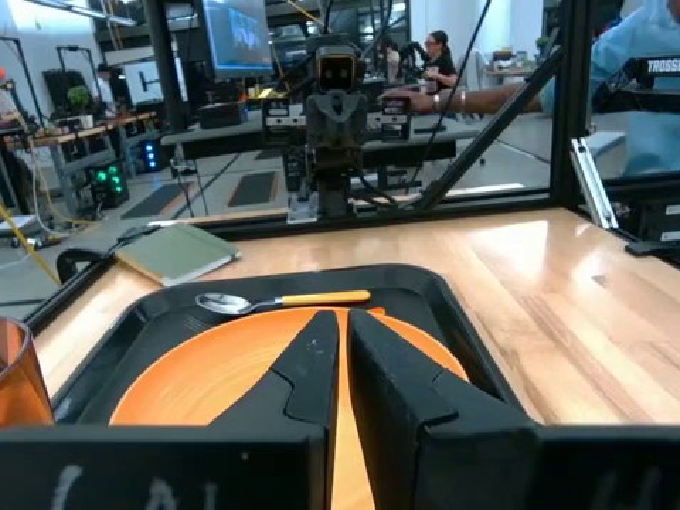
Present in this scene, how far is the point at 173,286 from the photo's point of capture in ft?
1.760

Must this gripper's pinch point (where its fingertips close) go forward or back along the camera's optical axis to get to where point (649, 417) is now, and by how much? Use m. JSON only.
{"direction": "forward", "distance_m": 0.207}

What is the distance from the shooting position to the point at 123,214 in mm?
4424

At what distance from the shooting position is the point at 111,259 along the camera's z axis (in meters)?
0.688

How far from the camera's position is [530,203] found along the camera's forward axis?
74.2 centimetres

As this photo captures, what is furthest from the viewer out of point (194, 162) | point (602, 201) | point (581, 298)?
point (194, 162)

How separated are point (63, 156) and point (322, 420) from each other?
16.859 feet

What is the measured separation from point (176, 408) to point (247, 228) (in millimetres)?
437

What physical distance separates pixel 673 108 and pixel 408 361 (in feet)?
3.013

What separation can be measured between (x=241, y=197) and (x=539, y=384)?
4002 mm

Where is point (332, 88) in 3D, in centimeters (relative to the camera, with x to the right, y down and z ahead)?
(-1.1, -21.3, 58.9)

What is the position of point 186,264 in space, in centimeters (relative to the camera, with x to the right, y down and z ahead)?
(-21.7, 1.3, 63.1)

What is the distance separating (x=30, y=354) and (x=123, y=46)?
5740 millimetres

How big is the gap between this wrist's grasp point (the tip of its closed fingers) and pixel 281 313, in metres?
0.324

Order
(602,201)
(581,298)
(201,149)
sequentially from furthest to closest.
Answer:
1. (201,149)
2. (602,201)
3. (581,298)

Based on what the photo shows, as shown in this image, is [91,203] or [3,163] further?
[91,203]

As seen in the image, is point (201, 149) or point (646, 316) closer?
point (646, 316)

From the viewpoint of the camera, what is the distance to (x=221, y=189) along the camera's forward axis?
459.2 centimetres

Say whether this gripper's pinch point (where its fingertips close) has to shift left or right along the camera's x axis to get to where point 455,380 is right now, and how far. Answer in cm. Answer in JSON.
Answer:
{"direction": "right", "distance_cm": 1.8}

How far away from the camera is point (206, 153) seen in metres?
1.141

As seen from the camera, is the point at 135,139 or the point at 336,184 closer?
the point at 336,184

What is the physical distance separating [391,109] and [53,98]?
486.7 centimetres

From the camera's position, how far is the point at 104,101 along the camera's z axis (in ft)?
16.099

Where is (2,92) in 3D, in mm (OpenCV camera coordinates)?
(-3043, -1465, 3859)

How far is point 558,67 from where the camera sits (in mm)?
685

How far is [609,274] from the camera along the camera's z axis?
1.688 feet

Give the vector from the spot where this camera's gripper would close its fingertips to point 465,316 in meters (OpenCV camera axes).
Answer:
(0.109, 0.035, 0.307)
